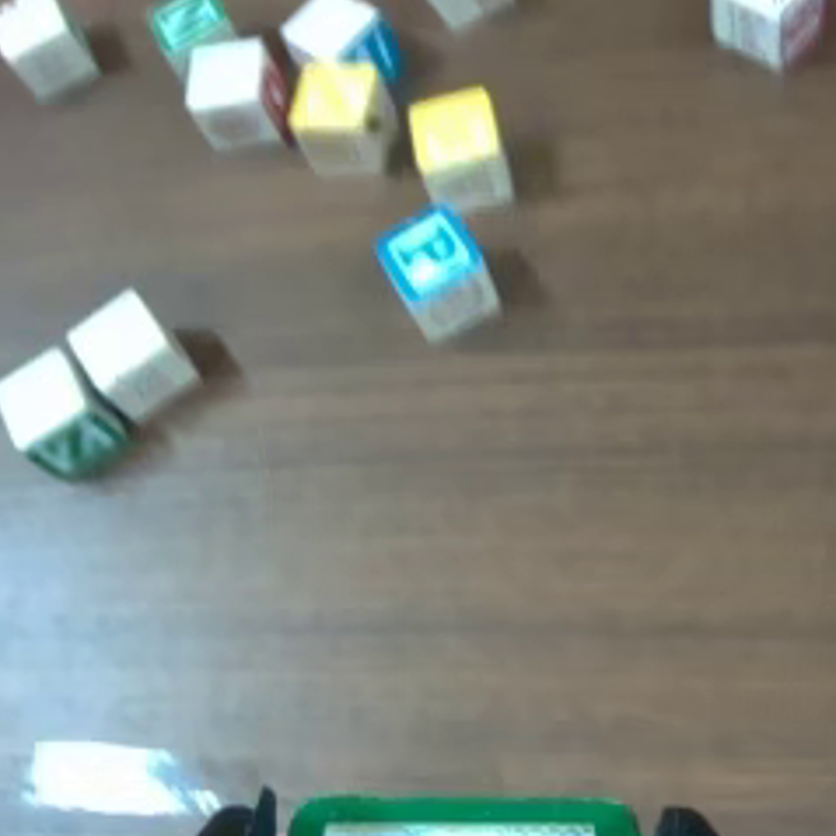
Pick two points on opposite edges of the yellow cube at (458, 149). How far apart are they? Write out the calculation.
Physical size ≈ 4.1 cm
Endpoints: (445, 94), (473, 206)
Size in pixels = √((473 − 445)² + (206 − 94)²) = 115 px
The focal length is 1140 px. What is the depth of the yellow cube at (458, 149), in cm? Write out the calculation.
Distance from the camera = focal length × physical size / size in pixels = 1140 × 4.1 / 115 = 40.6 cm
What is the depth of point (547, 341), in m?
0.401
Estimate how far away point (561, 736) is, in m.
0.346
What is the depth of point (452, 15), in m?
0.462
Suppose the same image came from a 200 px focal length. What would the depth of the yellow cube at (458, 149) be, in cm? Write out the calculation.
Distance from the camera = focal length × physical size / size in pixels = 200 × 4.1 / 115 = 7.1 cm
